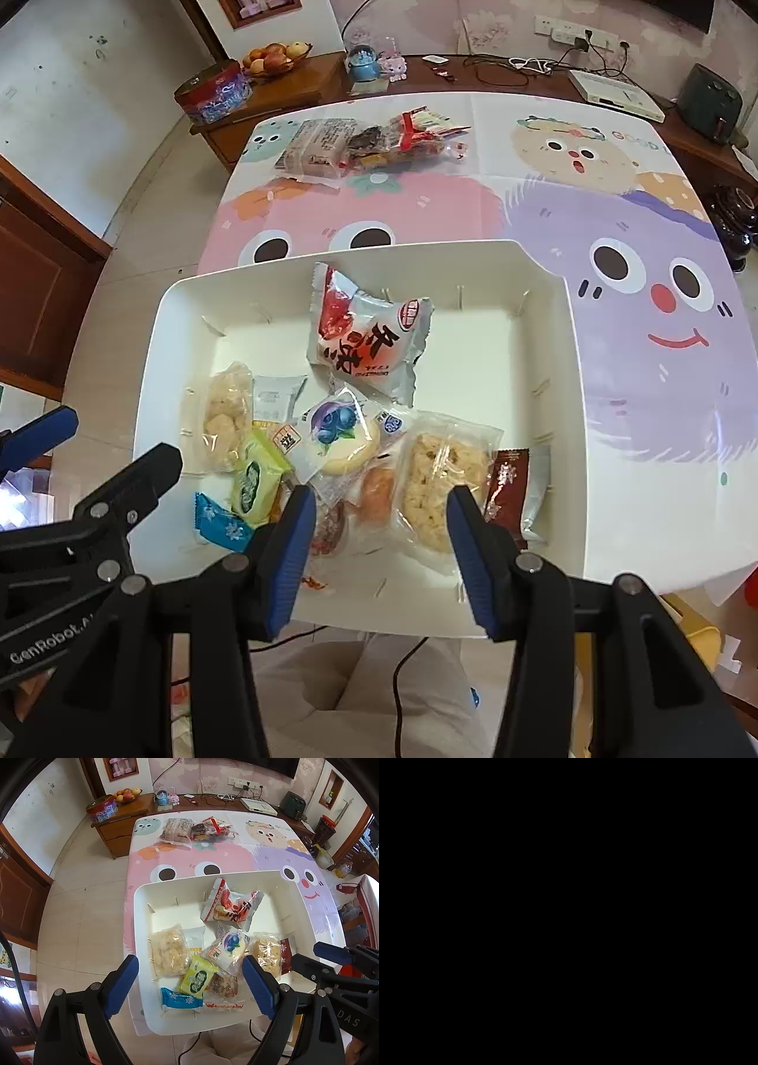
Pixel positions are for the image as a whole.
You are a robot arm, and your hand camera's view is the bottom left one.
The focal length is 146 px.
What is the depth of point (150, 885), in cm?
23.8
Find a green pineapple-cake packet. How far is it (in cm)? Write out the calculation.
Location: (198, 979)
Opposite edges: (186, 972), (210, 982)
Size in pixels = √((210 − 186)² + (982 − 972)²) = 26 px
Real size ≈ 4.2 cm
Depth = focal length × real size / size in pixels = 146 × 4.2 / 26 = 23.6 cm
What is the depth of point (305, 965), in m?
0.10
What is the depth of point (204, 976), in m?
0.22
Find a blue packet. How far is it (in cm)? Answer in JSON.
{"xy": [180, 1001], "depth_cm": 22.5}
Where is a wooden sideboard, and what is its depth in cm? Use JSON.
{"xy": [122, 821], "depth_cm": 84.9}
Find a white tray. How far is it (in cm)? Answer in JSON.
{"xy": [140, 923], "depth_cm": 23.2}
